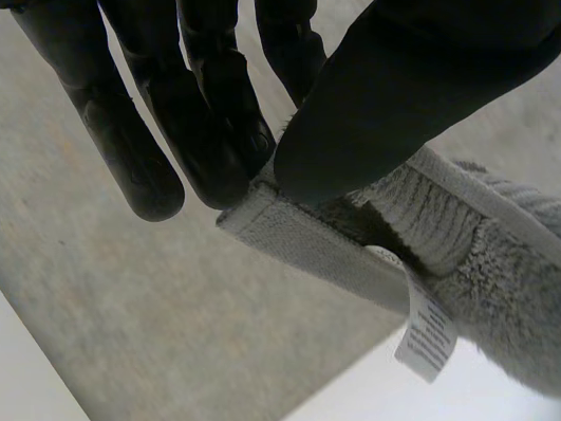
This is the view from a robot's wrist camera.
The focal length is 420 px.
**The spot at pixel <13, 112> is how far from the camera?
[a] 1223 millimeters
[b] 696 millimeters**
b

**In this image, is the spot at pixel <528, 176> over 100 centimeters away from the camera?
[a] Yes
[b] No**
b

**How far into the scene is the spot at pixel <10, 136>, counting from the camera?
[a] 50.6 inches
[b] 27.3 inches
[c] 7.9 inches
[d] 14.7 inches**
b

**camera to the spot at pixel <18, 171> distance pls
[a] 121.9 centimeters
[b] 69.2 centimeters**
b

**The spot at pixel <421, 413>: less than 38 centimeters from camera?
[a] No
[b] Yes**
a

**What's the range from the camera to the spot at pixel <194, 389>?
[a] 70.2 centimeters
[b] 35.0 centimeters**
a

